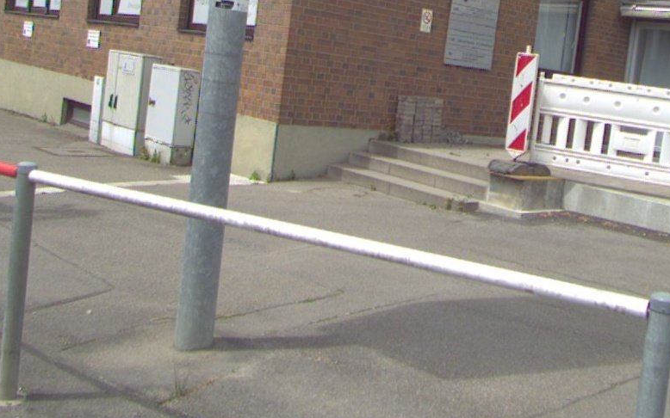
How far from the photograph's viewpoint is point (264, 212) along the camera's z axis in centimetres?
834

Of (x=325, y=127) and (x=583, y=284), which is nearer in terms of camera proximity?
(x=583, y=284)

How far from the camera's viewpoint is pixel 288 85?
10251mm

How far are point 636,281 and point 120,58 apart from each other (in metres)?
8.56

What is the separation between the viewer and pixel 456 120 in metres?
12.2

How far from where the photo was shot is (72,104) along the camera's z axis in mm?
15499

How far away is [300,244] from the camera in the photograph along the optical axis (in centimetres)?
705

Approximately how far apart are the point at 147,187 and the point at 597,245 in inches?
189

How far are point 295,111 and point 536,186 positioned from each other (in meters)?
3.14

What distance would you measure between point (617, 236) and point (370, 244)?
2.66 meters

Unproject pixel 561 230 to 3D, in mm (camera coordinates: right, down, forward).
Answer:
(2265, 205, 8362)

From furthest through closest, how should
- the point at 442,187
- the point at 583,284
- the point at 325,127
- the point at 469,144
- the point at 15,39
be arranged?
the point at 15,39, the point at 469,144, the point at 325,127, the point at 442,187, the point at 583,284

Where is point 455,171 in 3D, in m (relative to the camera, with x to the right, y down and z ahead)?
(1.45, -0.43, 10.05)

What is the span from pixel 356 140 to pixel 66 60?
692 cm

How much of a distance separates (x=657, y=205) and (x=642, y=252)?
42.5 inches

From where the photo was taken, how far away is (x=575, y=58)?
14003 mm

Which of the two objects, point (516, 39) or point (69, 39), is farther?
point (69, 39)

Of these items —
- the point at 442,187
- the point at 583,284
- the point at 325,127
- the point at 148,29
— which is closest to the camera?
the point at 583,284

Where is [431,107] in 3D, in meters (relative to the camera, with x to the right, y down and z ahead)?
(1.32, -1.34, 11.54)

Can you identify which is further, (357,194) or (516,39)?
(516,39)

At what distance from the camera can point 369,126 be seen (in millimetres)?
11216

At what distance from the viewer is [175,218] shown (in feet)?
25.6

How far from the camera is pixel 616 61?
14.4 m
